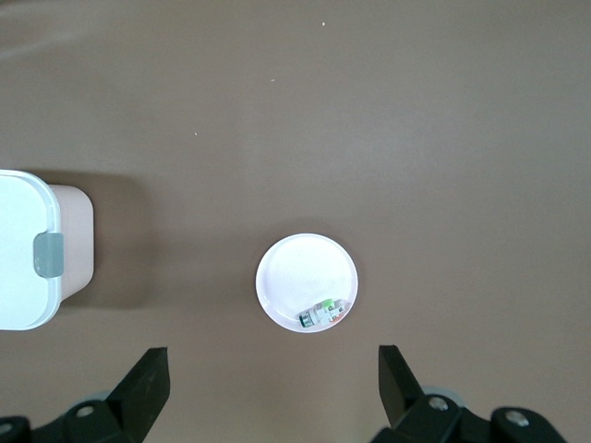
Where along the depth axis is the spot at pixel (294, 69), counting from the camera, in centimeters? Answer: ~62.6 centimeters.
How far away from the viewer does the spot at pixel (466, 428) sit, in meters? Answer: ~0.099 meters.
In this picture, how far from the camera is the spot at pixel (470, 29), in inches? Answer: ~24.0 inches.
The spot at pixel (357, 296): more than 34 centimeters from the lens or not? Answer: Yes.
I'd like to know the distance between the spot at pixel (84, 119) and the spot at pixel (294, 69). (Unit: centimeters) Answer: ~39.1 centimeters.
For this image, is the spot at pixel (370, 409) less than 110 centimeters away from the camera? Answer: Yes.
